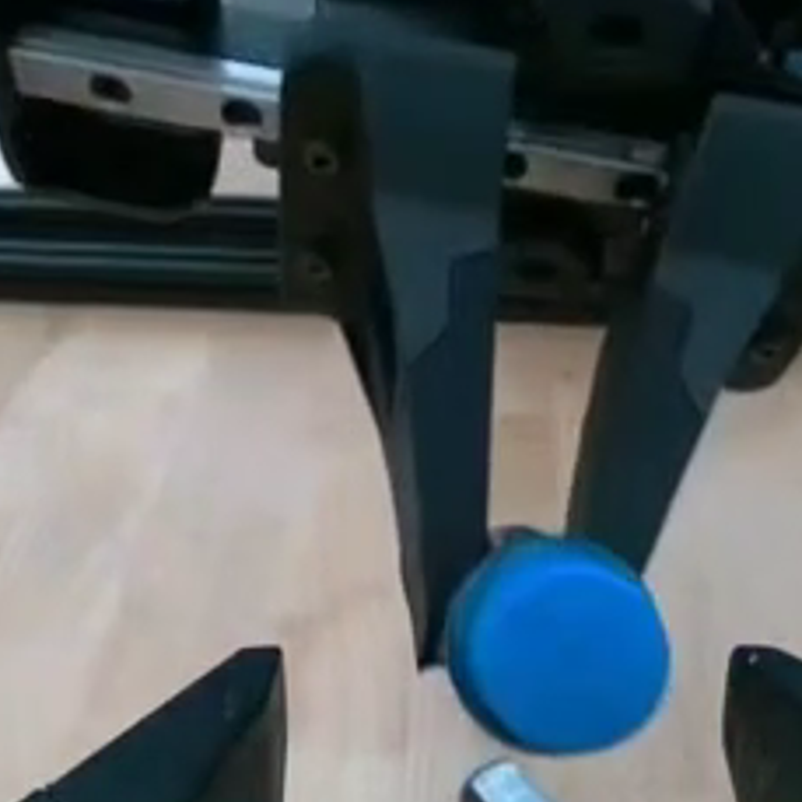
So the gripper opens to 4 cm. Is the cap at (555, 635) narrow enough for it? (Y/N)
Y.
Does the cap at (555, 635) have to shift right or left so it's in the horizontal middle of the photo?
Left.
